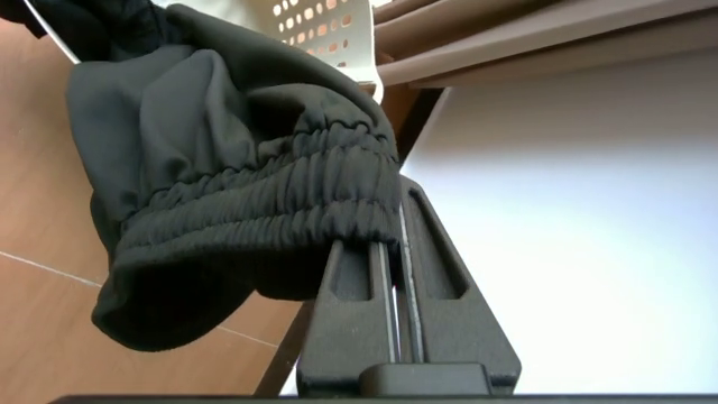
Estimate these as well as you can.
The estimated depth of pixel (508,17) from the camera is 23.2 inches.
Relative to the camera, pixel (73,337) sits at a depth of 25.0 inches.
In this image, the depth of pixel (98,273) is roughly 25.3 inches.
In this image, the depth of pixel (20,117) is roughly 21.8 inches.
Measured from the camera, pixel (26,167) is 22.3 inches away.
